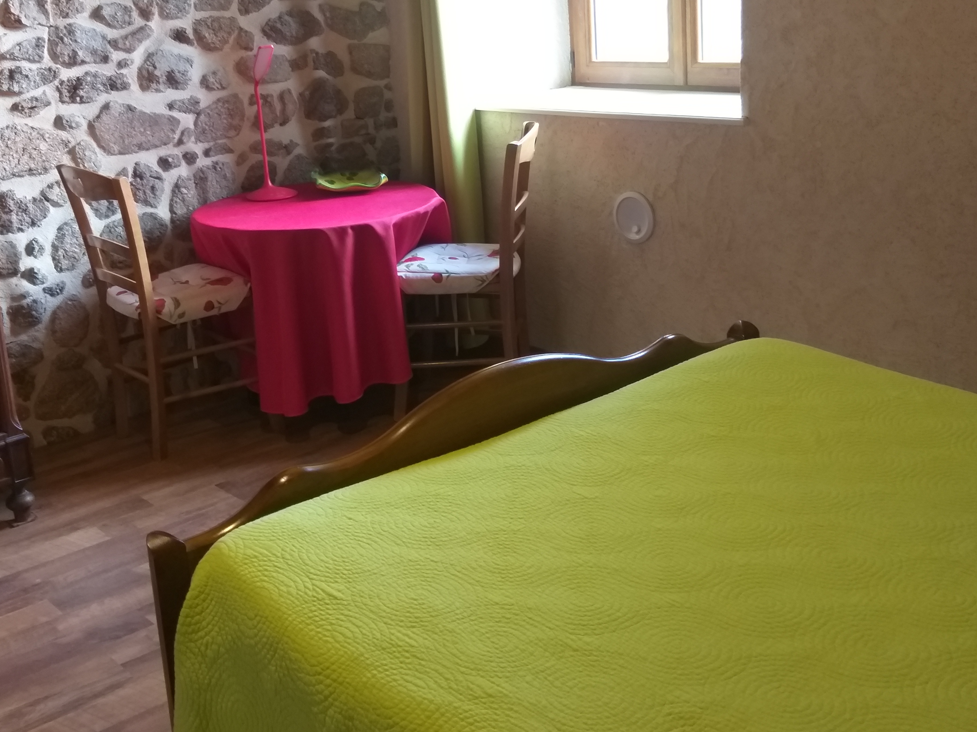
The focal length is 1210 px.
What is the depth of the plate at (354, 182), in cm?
414.4
